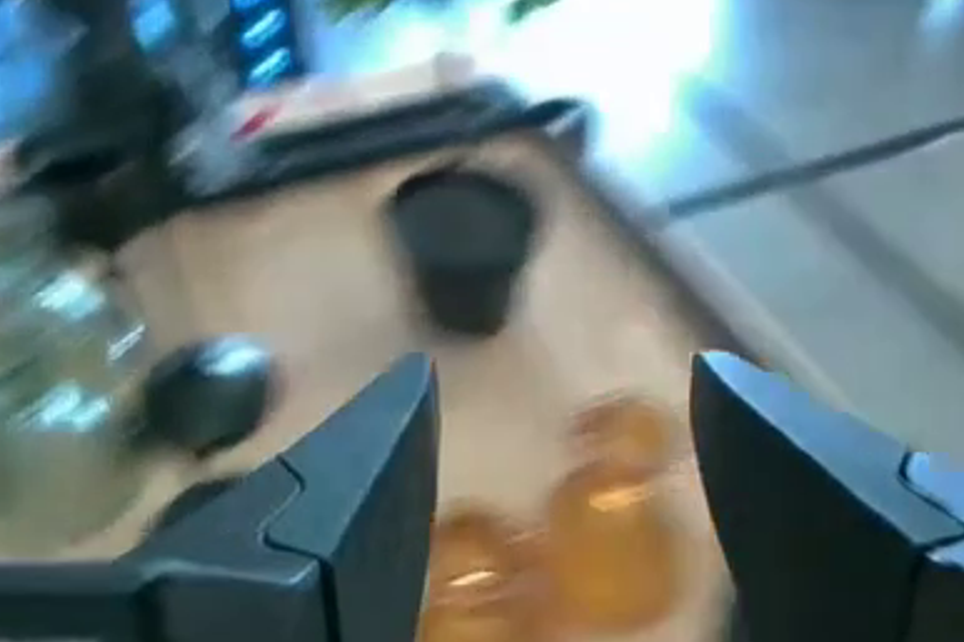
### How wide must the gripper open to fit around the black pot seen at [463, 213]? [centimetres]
8.9cm

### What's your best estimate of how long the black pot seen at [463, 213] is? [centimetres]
13.0cm

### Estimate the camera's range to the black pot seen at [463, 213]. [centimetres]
62.0cm

